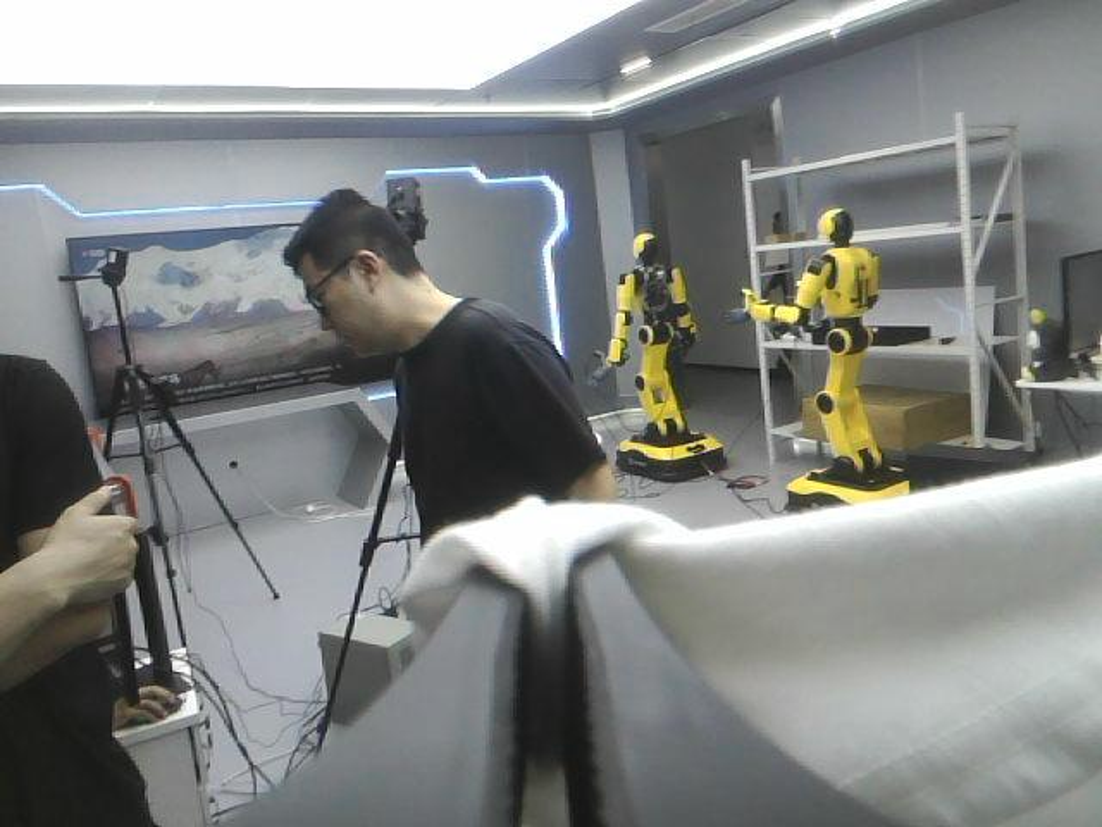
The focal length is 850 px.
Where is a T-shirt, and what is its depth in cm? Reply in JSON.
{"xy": [457, 374], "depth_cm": 120.2}
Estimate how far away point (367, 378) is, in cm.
463.4
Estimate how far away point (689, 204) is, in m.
5.666
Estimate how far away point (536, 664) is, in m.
0.099
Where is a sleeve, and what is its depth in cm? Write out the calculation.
Pixel: (526, 388)
Opposite edges: (505, 341), (567, 488)
Size in the image = √((567 - 505)² + (488 - 341)²) = 160 px
Actual size ≈ 21.8 cm
Depth = focal length × actual size / size in the image = 850 × 21.8 / 160 = 115.8 cm
